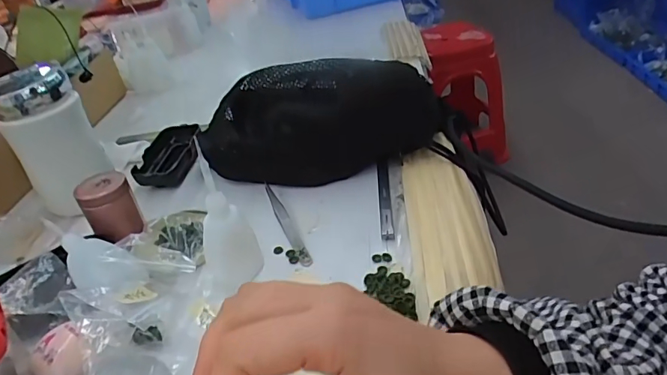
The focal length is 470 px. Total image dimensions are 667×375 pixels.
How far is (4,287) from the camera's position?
1.164 ft

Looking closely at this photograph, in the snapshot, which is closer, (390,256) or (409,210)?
(390,256)

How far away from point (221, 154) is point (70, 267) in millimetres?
178

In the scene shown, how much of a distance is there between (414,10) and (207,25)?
6.243ft

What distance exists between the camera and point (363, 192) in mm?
459

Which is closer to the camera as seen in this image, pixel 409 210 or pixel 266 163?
pixel 409 210

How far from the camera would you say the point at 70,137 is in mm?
472

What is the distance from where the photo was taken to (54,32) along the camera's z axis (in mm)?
601

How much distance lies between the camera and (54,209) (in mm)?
495

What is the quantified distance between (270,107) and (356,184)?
116mm

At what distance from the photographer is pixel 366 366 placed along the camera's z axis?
0.594 ft

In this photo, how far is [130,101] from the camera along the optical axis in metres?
0.752

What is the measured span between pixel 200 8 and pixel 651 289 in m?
1.017

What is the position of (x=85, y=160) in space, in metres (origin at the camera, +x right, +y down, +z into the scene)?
(-0.258, -0.028, 0.491)

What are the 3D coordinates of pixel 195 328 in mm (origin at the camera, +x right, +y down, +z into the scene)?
(-102, 103, 347)

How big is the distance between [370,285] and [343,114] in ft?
0.568

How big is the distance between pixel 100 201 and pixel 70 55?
0.323 metres

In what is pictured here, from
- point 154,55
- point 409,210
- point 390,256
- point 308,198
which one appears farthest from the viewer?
point 154,55

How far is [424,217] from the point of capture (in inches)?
16.06

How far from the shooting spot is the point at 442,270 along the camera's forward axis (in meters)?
0.359

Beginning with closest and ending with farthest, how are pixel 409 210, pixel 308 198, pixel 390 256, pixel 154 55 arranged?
pixel 390 256 → pixel 409 210 → pixel 308 198 → pixel 154 55

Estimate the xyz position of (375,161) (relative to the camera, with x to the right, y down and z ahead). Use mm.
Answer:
(44, -27, 490)

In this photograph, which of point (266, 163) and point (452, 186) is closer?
point (452, 186)
